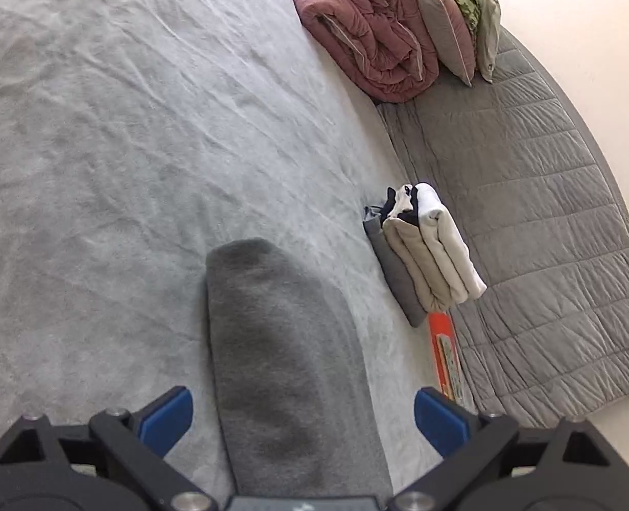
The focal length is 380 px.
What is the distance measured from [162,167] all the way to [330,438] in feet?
0.67

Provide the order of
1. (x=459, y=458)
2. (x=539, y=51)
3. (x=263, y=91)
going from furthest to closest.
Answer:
(x=539, y=51), (x=263, y=91), (x=459, y=458)

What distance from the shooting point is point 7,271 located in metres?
0.12

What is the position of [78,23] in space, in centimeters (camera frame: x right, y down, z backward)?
(-16.7, -17.7, -20.1)

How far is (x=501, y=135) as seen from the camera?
42.29 inches

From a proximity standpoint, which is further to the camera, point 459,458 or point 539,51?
point 539,51

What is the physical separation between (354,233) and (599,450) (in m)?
0.48

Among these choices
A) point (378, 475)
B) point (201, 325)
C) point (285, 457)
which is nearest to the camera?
point (285, 457)

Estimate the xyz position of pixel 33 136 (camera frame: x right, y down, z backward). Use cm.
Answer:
(-14.4, -6.8, -15.3)

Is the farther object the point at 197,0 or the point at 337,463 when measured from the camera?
the point at 197,0

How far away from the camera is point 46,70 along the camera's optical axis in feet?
0.55

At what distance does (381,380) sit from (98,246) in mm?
360

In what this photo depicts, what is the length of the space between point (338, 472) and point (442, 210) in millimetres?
444

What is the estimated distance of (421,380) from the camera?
1.891 feet

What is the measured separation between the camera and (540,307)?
86.7 centimetres

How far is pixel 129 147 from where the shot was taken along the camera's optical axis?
215 mm

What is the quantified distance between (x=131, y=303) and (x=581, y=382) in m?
1.02

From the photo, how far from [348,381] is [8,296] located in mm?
226

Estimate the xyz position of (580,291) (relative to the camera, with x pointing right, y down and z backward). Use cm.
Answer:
(72.5, 7.4, -85.3)

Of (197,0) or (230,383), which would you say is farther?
(197,0)

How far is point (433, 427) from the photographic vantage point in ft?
0.40

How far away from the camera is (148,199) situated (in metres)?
0.22

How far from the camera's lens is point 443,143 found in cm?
111.2
